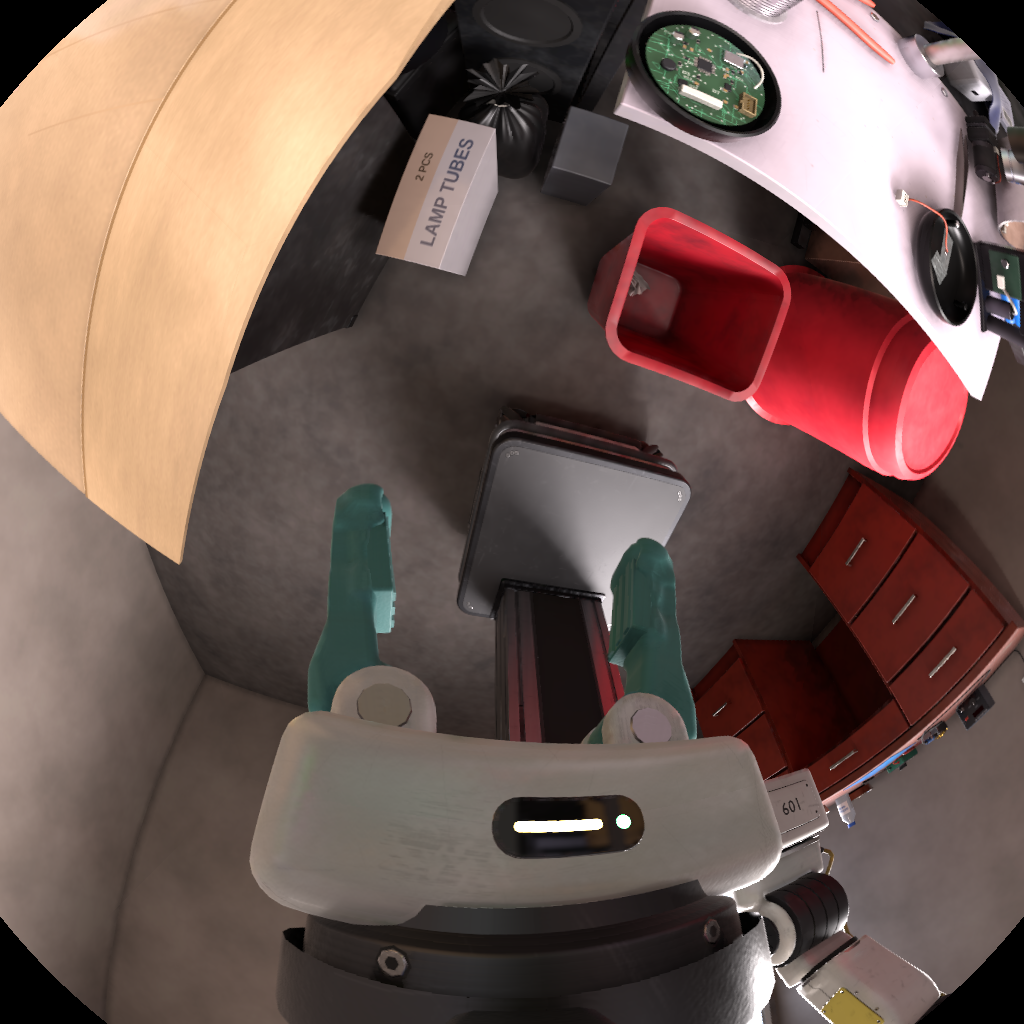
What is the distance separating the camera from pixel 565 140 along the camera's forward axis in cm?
41.5

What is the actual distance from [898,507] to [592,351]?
1.008m

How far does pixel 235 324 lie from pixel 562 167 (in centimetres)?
58.3

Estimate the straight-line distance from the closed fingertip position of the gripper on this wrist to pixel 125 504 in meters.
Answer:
0.276

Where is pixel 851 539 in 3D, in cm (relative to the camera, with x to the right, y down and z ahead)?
(106.1, 8.6, 90.5)

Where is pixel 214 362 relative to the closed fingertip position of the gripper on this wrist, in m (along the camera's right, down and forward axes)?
(-0.142, -0.081, 0.019)

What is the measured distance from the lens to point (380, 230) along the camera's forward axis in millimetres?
524

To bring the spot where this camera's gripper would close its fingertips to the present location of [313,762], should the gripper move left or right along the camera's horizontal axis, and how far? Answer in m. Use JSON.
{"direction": "left", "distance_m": 0.022}

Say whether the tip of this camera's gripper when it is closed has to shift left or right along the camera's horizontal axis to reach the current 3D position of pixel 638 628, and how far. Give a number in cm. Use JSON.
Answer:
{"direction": "right", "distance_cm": 3.2}

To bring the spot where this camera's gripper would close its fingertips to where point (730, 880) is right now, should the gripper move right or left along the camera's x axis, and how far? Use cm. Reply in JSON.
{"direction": "right", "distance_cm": 3.0}

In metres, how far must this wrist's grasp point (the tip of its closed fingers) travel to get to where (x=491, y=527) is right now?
0.627

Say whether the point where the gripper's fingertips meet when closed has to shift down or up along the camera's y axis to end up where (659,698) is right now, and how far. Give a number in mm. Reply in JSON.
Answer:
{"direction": "down", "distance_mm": 30}

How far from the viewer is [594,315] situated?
2.138 ft

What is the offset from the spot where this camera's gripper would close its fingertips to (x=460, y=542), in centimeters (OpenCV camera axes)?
(-14.1, 7.5, 95.0)

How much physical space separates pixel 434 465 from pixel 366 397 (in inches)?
9.24

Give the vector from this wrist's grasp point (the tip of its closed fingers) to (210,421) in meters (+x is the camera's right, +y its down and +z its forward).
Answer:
(-0.155, -0.055, 0.035)

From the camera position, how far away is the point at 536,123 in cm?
39.8

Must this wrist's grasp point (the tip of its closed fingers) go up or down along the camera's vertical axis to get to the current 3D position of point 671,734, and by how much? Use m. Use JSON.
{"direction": "down", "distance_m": 0.035}

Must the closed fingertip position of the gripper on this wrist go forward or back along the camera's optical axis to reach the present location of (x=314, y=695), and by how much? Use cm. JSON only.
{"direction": "back", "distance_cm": 6.6}

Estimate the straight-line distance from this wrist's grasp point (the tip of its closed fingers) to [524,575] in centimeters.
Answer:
70.5
